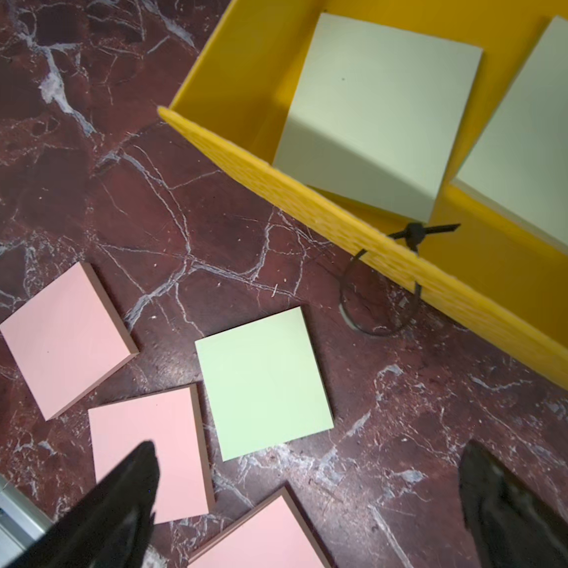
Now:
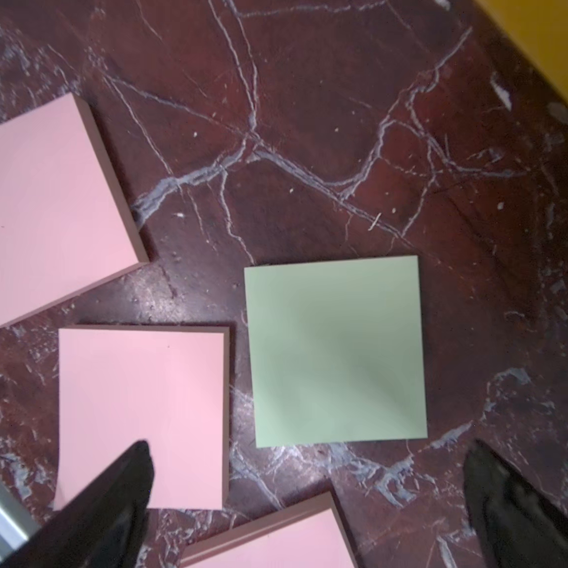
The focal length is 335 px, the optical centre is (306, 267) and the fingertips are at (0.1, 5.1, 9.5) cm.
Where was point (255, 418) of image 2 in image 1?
[219, 440]
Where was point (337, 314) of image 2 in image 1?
[259, 356]
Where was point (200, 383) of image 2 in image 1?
[181, 426]
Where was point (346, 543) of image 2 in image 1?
[301, 523]
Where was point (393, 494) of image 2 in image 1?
[328, 478]
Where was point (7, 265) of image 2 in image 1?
[52, 376]
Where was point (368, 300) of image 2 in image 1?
[276, 342]
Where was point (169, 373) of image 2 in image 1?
[160, 424]
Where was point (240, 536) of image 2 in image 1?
[225, 532]
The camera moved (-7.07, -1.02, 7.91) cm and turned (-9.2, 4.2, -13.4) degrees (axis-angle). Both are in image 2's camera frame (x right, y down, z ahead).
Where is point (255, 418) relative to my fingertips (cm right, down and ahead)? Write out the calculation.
Same point in image 1: (219, 440)
Lens distortion: small
Corrected for the turn = (219, 440) rotated by (9.2, -4.2, 13.4) degrees = (168, 354)
Shift in x = 168 - 255 = -87 px
Pixels from centre = 168 - 306 = -138 px
Depth = (focal length * move right - pixels from centre * move ahead) / shift = (335 * (-7.07) - (-138) * 7.91) / (-87) = (-2368.45 - (-1091.58)) / (-87) = -1276.87 / (-87) = 14.7 cm
Right of the camera ~ -2.2 cm
Down from the camera ~ 6.2 cm
From the fingertips = (right, down, depth) - fingertips = (-2.2, 6.2, 14.7) - (0.1, 5.1, 9.5) = (-2.3, 1.1, 5.2) cm
Between the fingers? no
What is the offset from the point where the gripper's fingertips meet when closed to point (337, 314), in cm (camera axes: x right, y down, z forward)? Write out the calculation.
Same point in image 1: (259, 356)
Lens distortion: small
Corrected for the turn = (259, 356) rotated by (9.2, -4.2, 13.4) degrees = (222, 286)
Shift in x = 222 - 337 = -115 px
Pixels from centre = 222 - 306 = -84 px
Depth = (focal length * move right - pixels from centre * move ahead) / shift = (335 * (-7.07) - (-84) * 7.91) / (-115) = (-2368.45 - (-664.44)) / (-115) = -1704.01 / (-115) = 14.8 cm
Right of the camera ~ 1.4 cm
Down from the camera ~ 1.9 cm
From the fingertips = (right, down, depth) - fingertips = (1.4, 1.9, 14.8) - (0.1, 5.1, 9.5) = (1.3, -3.2, 5.3) cm
Between the fingers? no
